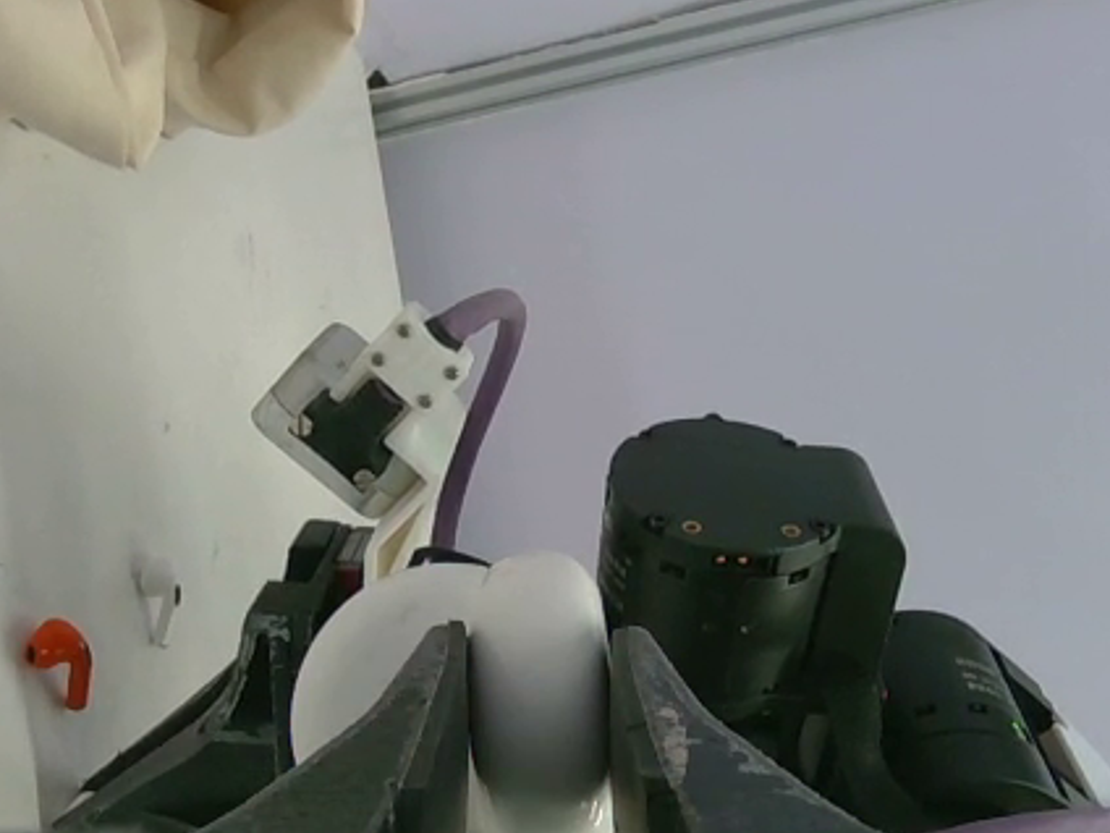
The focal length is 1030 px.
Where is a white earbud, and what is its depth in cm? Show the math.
Position in the image: (153, 574)
Endpoints: (149, 555), (169, 626)
Span in the image = √((169 − 149)² + (626 − 555)²) = 74 px
Physical span ≈ 2.7 cm
Depth = focal length × physical span ÷ span in the image = 1030 × 2.7 ÷ 74 = 37.6 cm
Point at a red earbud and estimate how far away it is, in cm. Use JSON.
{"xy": [58, 645], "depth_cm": 30.6}
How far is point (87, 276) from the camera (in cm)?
37.2
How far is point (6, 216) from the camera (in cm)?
33.1
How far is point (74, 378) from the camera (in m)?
0.354
